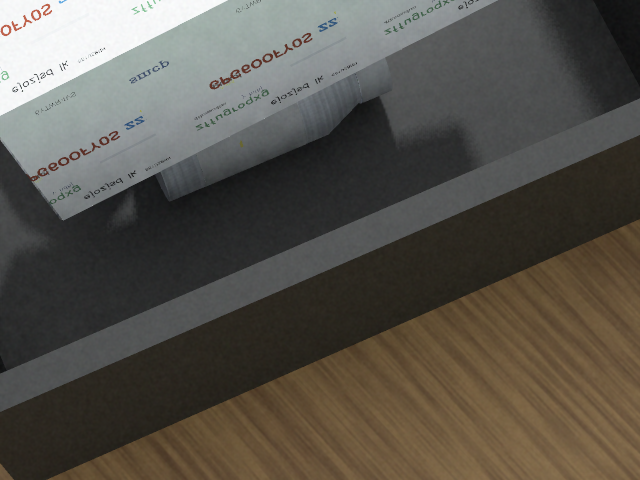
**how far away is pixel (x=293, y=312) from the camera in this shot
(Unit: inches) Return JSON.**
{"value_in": 25.8}

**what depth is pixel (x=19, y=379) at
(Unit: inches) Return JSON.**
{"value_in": 24.1}

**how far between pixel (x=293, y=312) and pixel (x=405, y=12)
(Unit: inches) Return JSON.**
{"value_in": 4.4}

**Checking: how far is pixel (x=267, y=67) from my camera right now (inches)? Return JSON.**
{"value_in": 25.8}

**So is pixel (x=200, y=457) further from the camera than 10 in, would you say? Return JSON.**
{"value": true}

